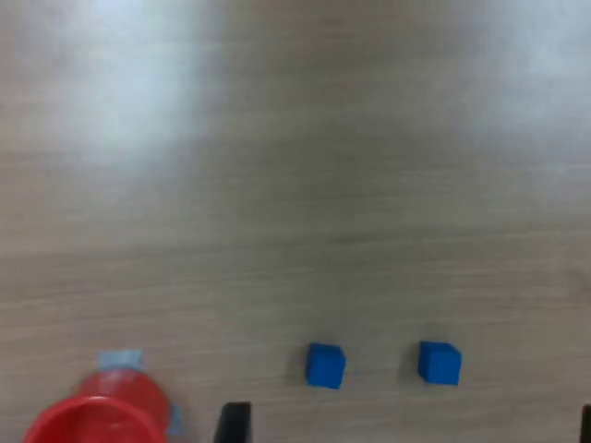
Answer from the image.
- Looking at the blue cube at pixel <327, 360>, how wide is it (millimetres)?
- 29 millimetres
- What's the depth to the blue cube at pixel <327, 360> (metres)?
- 0.432 metres
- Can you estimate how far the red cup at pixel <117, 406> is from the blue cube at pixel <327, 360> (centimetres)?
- 15.4 centimetres
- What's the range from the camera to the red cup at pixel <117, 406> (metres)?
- 0.372 metres
